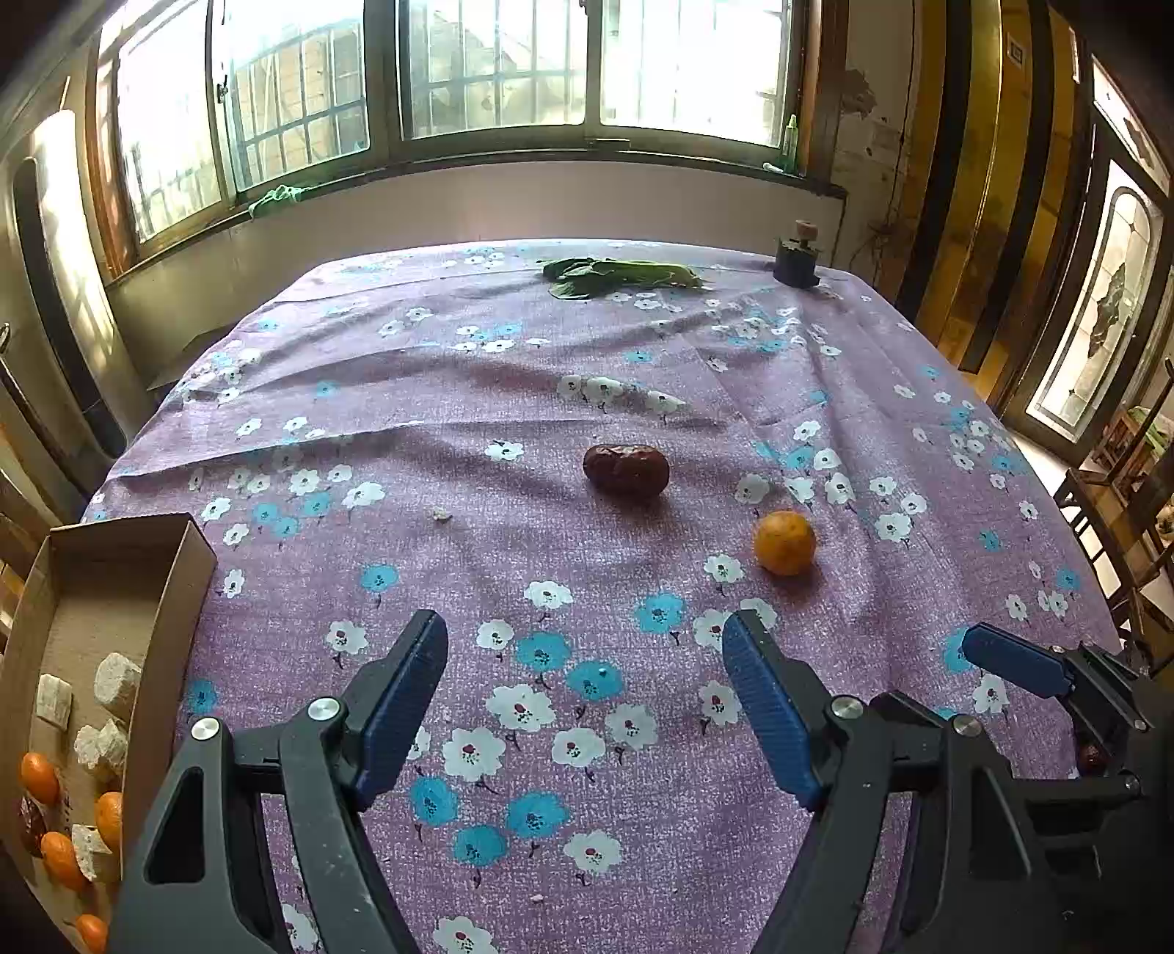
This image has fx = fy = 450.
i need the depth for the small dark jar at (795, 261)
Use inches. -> 19.7 inches.
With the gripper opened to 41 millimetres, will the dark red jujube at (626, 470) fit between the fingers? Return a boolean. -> True
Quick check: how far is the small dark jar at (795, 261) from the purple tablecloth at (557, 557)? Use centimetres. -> 53.1 centimetres.
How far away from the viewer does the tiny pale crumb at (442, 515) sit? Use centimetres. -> 24.1 centimetres.
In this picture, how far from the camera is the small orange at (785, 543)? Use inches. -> 8.2 inches.
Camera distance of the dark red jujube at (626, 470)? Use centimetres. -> 23.9 centimetres.
